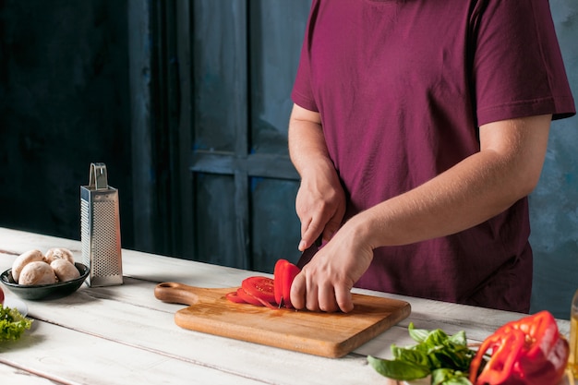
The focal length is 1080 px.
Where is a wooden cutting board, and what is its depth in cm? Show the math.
Position in the image: (283, 319)
Edge pixels: (154, 294), (407, 316)
Span in the image = sqrt((407 - 154)^2 + (316 - 294)^2) = 254 px
Physical span: about 39.5 cm
Distance from the camera = focal length * physical span / span in the image = 1080 * 39.5 / 254 = 168.0 cm
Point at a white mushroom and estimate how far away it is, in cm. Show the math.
Position in the image: (37, 273)
Edge pixels: (19, 276), (54, 272)
Span in the image = sqrt((54 - 19)^2 + (276 - 272)^2) = 35 px
Physical span: about 5.8 cm
Distance from the camera = focal length * physical span / span in the image = 1080 * 5.8 / 35 = 179.0 cm
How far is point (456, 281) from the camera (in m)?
1.967
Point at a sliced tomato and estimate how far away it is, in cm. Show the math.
Position in the image: (284, 282)
Edge pixels: (282, 305), (285, 259)
Span in the image = sqrt((285 - 282)^2 + (305 - 259)^2) = 46 px
Physical span: about 7.3 cm
Distance from the camera = focal length * physical span / span in the image = 1080 * 7.3 / 46 = 171.4 cm
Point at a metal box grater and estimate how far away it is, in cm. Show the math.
Position in the image: (101, 229)
Edge pixels: (95, 163), (104, 285)
Span in the image = sqrt((104 - 95)^2 + (285 - 163)^2) = 122 px
Physical span: about 21.9 cm
Distance from the camera = focal length * physical span / span in the image = 1080 * 21.9 / 122 = 193.9 cm
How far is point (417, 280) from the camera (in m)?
2.000
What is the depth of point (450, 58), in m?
1.895
